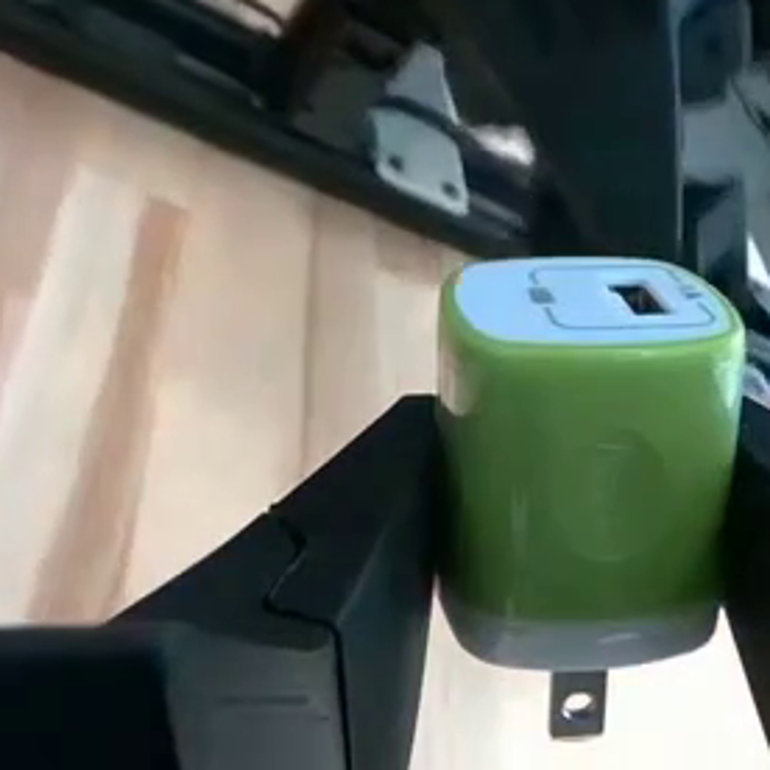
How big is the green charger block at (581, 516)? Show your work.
Physical size ≈ 4.3 cm
Edges: (572, 671), (597, 256)
Size in pixels = √((597 - 572)² + (671 - 256)²) = 416 px
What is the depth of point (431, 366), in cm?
39.4
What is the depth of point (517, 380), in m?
0.08
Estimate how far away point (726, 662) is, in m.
0.39
